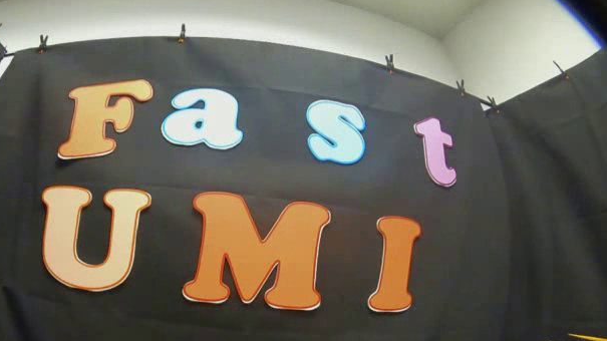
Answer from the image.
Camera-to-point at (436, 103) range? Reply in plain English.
Roughly 991 millimeters.
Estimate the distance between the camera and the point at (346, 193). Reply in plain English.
The depth is 841 millimeters.
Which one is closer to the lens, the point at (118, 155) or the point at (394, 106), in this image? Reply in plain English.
Looks like the point at (118, 155).
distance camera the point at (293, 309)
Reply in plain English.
It's roughly 719 millimeters from the lens.
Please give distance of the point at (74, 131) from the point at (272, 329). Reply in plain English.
Somewhere around 828 millimeters.
